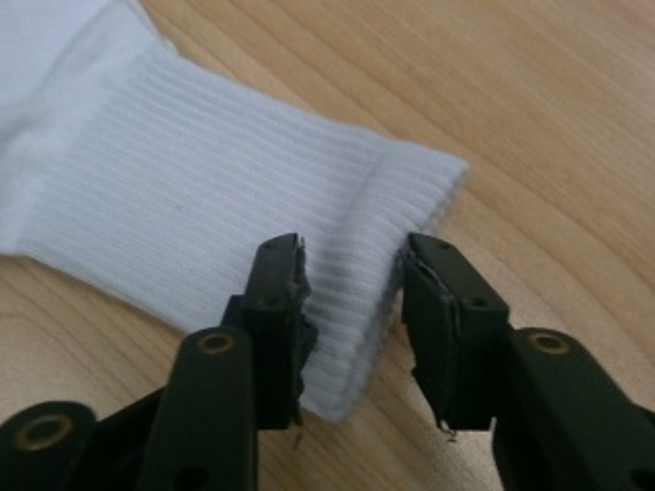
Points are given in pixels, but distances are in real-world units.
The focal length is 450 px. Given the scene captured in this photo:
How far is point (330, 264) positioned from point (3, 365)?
94mm

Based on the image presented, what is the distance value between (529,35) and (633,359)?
106 mm

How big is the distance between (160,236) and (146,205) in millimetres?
11

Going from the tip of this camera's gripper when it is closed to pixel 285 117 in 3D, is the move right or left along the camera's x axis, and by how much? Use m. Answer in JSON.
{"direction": "left", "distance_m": 0.018}

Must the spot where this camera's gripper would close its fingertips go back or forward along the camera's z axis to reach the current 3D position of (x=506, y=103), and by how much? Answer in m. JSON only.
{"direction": "forward", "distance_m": 0.030}

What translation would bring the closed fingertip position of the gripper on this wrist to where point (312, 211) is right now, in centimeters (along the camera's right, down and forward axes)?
(-1.0, -1.5, 0.6)

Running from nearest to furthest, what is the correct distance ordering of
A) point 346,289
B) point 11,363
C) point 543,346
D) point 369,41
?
point 543,346 → point 346,289 → point 11,363 → point 369,41

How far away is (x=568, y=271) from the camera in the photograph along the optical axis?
12.4cm

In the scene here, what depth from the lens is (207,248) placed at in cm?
12.1

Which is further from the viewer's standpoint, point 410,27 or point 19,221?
point 410,27

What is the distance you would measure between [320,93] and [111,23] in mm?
75

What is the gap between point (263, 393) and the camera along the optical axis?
0.241 ft

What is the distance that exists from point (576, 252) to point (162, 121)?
0.126m

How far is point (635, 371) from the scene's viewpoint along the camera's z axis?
0.379 ft

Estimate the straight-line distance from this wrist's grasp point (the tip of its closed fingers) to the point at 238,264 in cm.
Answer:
2.9

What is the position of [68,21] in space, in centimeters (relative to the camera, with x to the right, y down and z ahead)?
(-8.7, -7.6, 14.6)

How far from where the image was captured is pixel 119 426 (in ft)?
0.199

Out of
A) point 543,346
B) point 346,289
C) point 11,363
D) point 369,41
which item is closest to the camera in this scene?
point 543,346

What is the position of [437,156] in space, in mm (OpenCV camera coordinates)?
(25, -21, 104)

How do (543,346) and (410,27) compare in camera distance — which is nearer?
(543,346)

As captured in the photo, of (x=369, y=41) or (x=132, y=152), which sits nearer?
(x=132, y=152)

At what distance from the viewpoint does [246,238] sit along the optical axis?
12.2 cm

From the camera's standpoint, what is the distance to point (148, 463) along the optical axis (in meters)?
0.047

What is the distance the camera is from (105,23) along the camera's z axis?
0.483ft

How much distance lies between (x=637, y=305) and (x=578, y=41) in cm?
8.9

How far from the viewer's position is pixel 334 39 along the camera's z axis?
0.497 feet

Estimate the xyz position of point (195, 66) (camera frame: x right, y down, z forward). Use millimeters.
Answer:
(-42, -57, 139)
